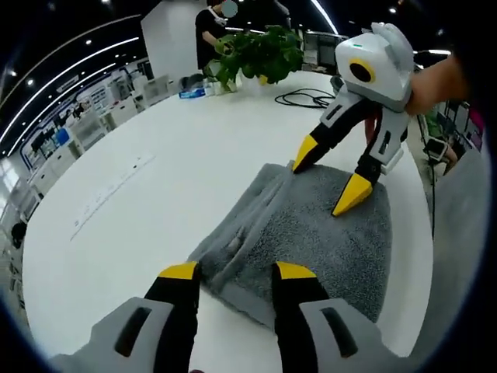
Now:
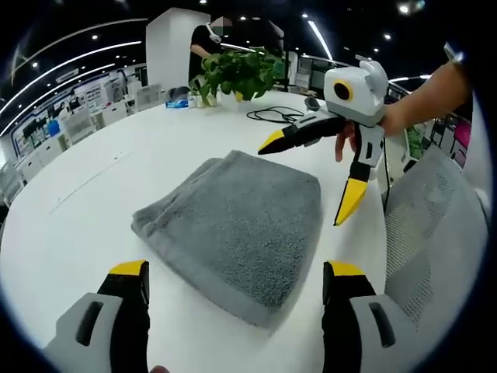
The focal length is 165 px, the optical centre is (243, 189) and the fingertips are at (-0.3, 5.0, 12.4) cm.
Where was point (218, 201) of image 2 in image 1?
[297, 229]
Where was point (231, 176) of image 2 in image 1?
[301, 195]
